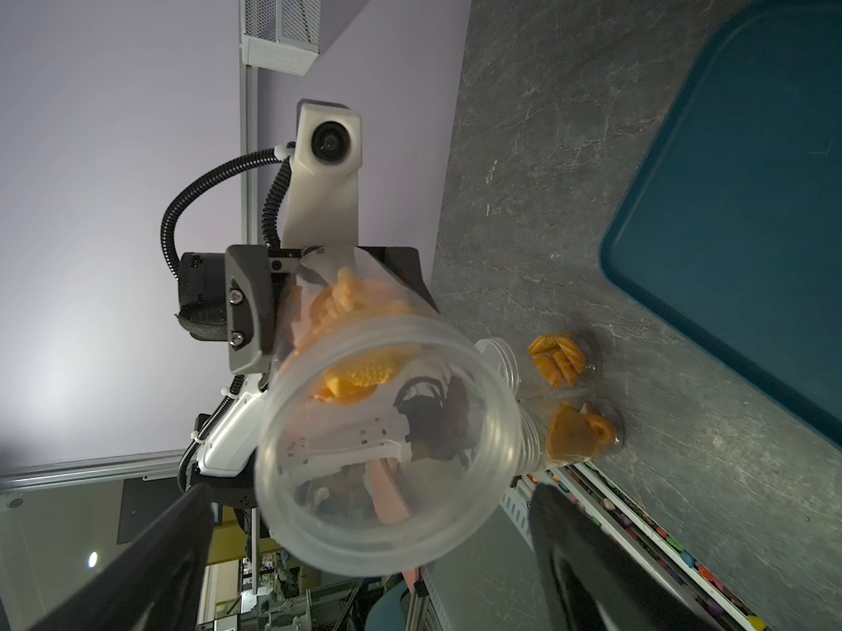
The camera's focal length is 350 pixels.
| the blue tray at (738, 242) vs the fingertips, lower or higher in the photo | higher |
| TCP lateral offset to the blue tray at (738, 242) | right 11.1 inches |
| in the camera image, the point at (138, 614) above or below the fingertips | below |
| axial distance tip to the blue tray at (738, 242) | 8.1 inches |
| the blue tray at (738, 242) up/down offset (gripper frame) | up 0.3 inches |
